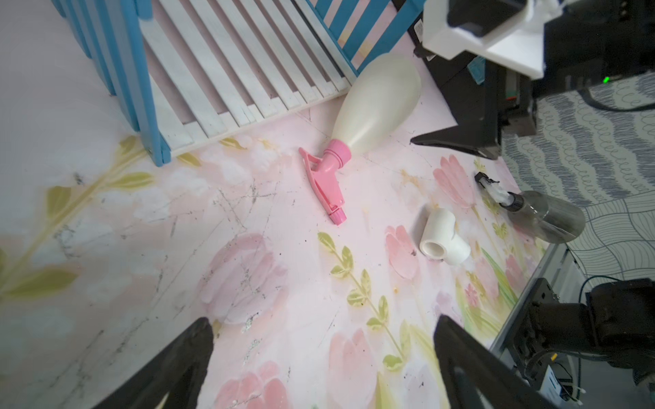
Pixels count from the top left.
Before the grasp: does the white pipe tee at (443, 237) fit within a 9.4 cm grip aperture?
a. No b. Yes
b. Yes
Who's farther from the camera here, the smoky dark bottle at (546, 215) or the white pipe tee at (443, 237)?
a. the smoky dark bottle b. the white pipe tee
a. the smoky dark bottle
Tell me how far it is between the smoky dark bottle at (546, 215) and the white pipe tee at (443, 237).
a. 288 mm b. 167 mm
a. 288 mm
